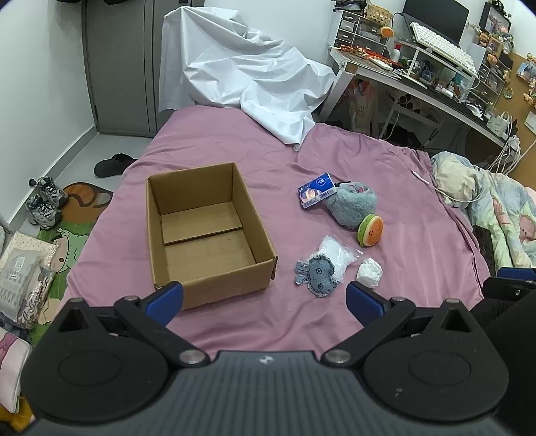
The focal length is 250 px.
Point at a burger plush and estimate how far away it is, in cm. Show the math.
Location: (370, 230)
Endpoints: (364, 247), (375, 215)
Apparent span = sqrt((375 - 364)^2 + (247 - 215)^2) = 34 px
Physical span: about 6.1 cm
Depth = focal length * physical span / apparent span = 250 * 6.1 / 34 = 44.9 cm
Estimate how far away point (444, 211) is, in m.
0.574
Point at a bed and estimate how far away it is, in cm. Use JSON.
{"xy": [385, 161], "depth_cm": 67.8}
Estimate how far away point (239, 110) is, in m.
0.715
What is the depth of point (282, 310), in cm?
36.0
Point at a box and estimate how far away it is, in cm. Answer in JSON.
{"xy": [208, 231], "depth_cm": 43.1}
